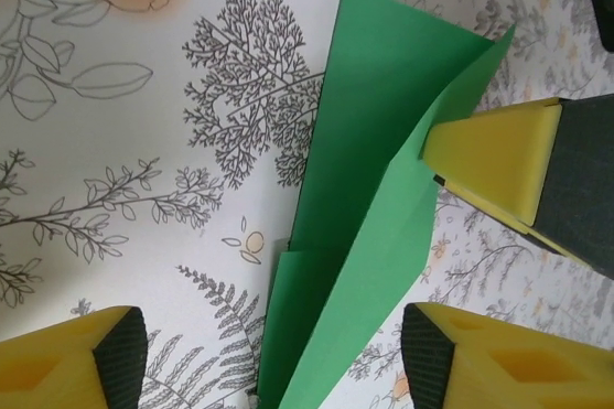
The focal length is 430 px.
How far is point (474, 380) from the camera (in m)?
0.062
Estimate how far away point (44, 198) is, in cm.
9.9
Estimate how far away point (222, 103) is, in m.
0.127
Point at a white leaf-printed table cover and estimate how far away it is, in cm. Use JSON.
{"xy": [118, 60], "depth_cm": 10.6}
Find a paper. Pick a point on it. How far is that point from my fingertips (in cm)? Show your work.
Where the fingertips would meet: pixel (273, 323), depth ≈ 9.4 cm
Paper: pixel (379, 55), depth ≈ 16.7 cm
Ahead = object depth - fingertip depth = 16.7 - 9.4 = 7.3 cm
Right of the fingertips ≈ 4.3 cm
Down from the fingertips ≈ -7.7 cm
Straight-line distance = sqrt(ahead^2 + right^2 + down^2) = sqrt(7.3^2 + 4.3^2 + (-7.7)^2) = 11.4 cm
